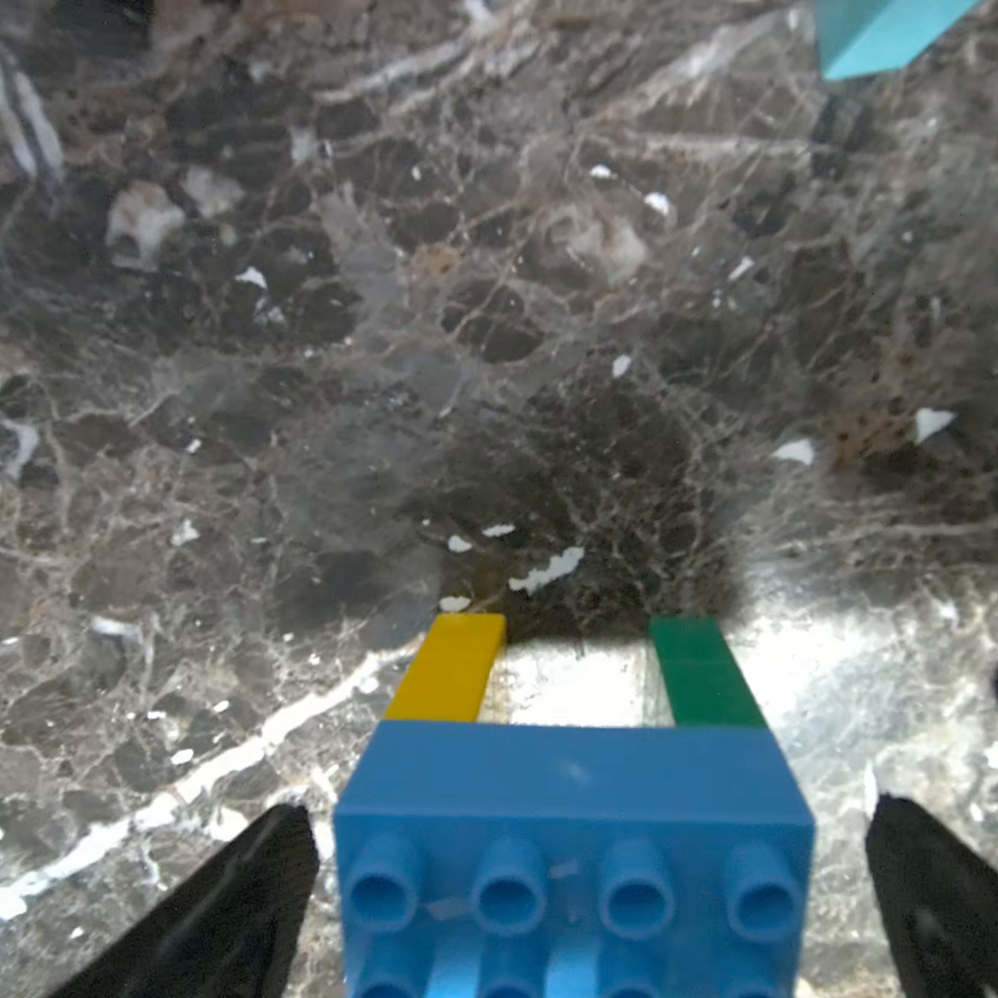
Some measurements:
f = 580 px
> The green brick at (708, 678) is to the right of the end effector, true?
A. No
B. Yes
B
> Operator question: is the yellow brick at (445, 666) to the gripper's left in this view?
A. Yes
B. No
A
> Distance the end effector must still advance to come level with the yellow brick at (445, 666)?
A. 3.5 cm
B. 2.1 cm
B
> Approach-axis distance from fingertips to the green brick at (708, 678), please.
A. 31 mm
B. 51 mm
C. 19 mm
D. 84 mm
C
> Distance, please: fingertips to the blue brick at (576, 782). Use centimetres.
2.1 cm.
